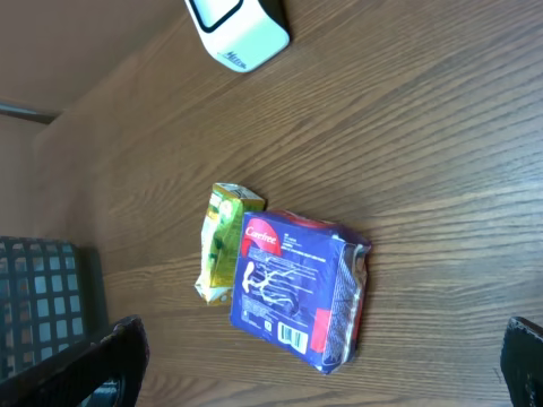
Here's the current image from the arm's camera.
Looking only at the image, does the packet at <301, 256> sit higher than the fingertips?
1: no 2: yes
2
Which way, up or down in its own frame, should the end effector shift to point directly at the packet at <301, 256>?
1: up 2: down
2
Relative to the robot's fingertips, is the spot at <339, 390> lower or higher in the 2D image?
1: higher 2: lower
2
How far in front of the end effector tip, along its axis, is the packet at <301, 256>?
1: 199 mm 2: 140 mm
1
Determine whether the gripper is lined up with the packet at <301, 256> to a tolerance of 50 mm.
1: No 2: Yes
1
